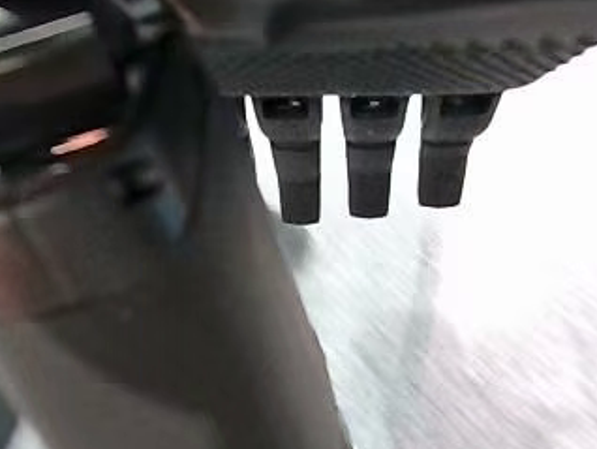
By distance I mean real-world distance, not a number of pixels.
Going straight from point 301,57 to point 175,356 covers 3.8 cm.
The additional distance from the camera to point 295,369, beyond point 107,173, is 2.5 cm.
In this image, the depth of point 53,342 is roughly 6.1 cm.
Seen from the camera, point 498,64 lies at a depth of 7.0 cm.
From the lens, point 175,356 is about 6.6 cm away.
